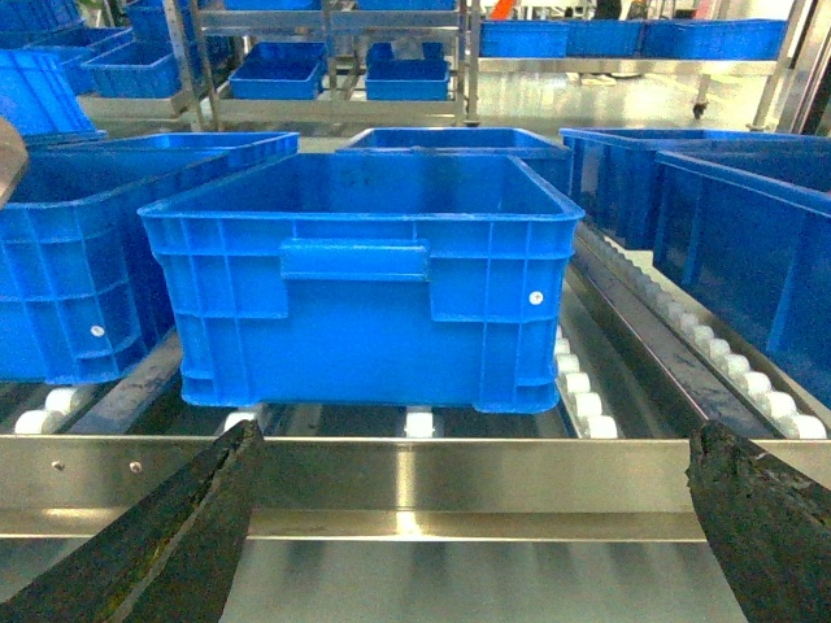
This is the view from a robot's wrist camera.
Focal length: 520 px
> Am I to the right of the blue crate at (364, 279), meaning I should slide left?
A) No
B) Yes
B)
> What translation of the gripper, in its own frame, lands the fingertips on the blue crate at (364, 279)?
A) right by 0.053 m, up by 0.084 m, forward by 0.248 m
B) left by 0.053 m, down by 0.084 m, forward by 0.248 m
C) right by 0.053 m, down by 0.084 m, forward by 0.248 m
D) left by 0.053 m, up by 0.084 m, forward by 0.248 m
B)
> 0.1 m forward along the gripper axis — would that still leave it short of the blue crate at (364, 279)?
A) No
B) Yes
B)
